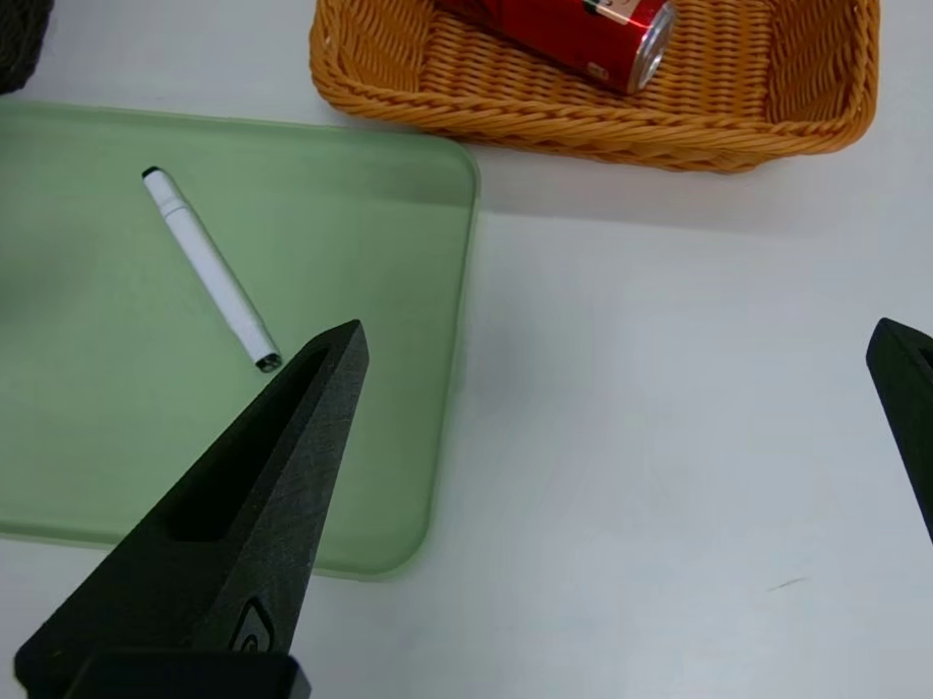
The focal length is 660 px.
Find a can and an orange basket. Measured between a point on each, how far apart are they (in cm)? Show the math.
Can: at (574, 29), depth ~ 38.6 cm
Orange basket: at (613, 128), depth ~ 33.2 cm
Difference in the image plane ~ 8.1 cm
Depth difference = 38.6 - 33.2 = 5.4 cm
Straight-line distance = sqrt(difference in the image plane**2 + depth difference**2) = sqrt(8.1**2 + 5.4**2) = 9.7 cm
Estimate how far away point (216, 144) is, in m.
0.425
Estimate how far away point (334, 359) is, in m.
0.105
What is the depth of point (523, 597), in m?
0.361
